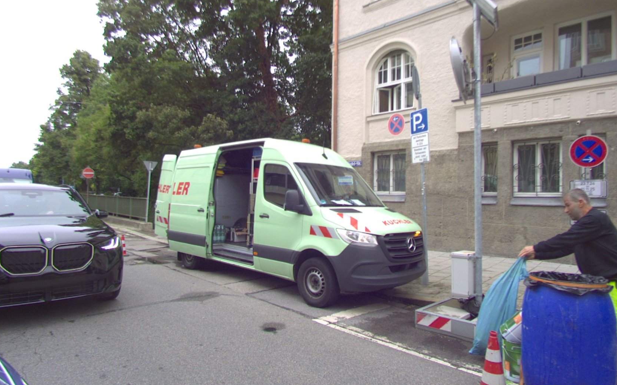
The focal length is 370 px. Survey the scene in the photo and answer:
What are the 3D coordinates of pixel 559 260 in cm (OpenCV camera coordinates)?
(547, 144, 822)

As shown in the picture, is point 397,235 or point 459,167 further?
point 459,167

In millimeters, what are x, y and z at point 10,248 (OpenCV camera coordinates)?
(-3356, 617, 4100)

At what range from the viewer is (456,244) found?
32.1 feet

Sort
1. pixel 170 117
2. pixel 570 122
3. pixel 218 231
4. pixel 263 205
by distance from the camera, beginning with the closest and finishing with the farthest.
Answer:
pixel 263 205 < pixel 218 231 < pixel 570 122 < pixel 170 117

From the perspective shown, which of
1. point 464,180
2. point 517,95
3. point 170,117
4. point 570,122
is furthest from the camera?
point 170,117

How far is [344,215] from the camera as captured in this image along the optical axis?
5136 mm

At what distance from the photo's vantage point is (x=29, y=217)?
6.91 m

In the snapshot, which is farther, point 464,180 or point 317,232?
point 464,180

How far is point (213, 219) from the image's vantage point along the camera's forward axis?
7.29m

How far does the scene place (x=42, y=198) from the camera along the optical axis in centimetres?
606

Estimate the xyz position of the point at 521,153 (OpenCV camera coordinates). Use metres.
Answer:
(5.05, -0.90, 8.91)

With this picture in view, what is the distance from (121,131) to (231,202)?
52.1 ft

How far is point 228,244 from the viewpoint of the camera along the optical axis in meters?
7.45

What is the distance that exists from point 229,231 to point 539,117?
7.32m

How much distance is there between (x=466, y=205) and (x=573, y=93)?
3271 millimetres

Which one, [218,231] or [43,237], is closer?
[43,237]

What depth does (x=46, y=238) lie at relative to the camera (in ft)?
14.5

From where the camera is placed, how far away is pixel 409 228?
17.1 ft

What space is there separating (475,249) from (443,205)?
1.33m

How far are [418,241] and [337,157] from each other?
2208 mm

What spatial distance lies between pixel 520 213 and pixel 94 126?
3044 cm

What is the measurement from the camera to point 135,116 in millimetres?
20064
